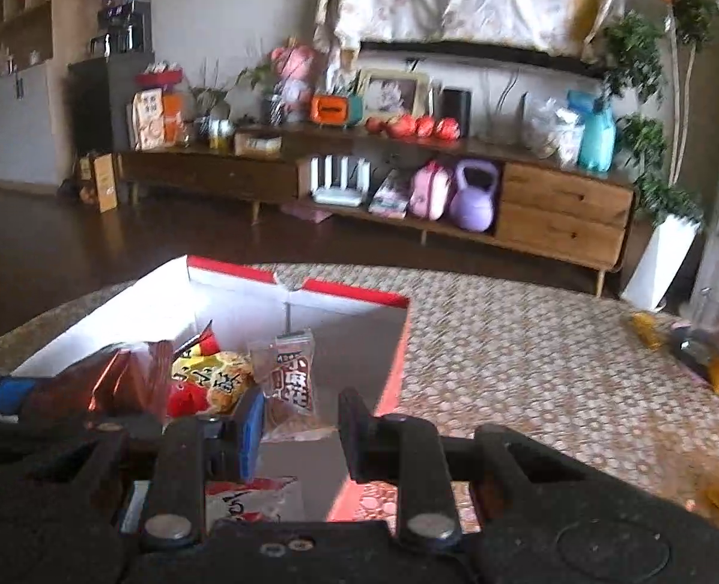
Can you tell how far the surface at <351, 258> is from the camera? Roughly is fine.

175cm

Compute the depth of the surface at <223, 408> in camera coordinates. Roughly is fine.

30cm

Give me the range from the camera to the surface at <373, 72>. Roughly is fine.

183cm

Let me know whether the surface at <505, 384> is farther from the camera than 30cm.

Yes

